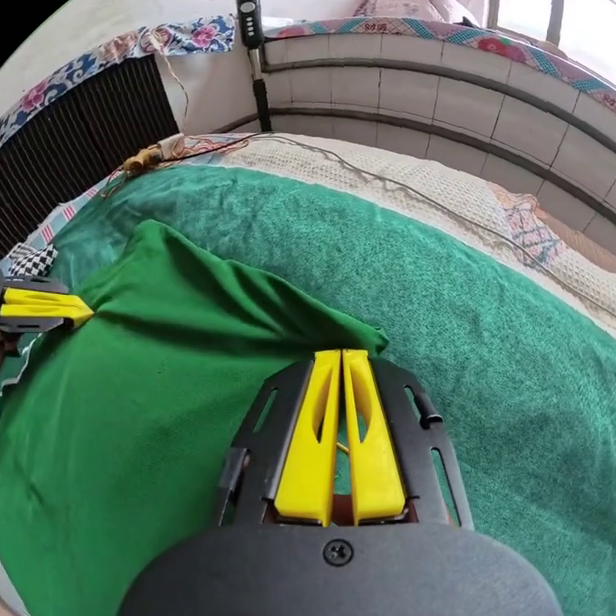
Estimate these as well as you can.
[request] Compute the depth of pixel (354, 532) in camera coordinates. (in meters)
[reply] 0.039m
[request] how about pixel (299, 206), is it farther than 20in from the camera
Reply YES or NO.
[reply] NO
